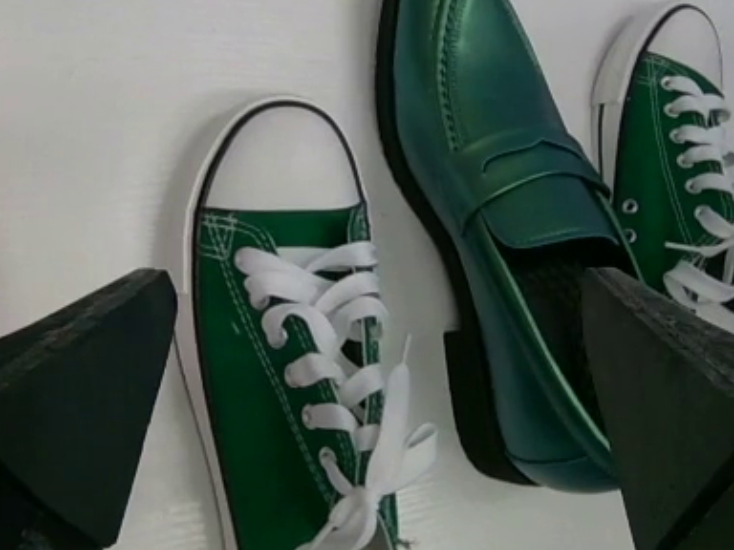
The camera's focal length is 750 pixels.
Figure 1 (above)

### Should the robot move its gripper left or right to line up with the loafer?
Right

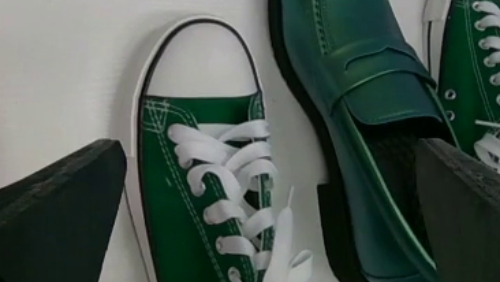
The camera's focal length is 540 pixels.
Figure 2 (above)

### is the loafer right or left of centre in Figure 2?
Right

